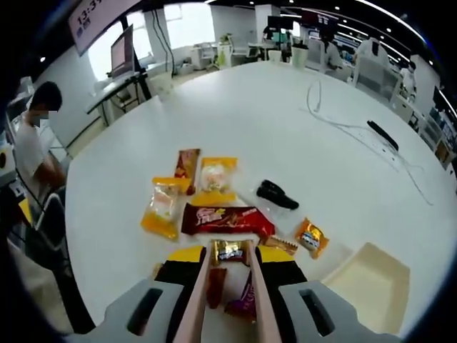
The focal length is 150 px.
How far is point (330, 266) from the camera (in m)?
0.113
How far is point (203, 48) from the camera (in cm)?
296.5
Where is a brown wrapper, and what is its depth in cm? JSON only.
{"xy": [188, 158], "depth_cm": 20.5}
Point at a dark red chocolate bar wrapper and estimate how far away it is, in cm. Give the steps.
Location: (198, 219)
Opposite edges: (227, 233), (229, 207)
Size in the image = sqrt((229 - 227)^2 + (233 - 207)^2) = 26 px
Actual size: about 2.7 cm
Depth = focal length * actual size / size in the image = 150 * 2.7 / 26 = 15.6 cm
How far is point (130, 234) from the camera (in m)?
0.153
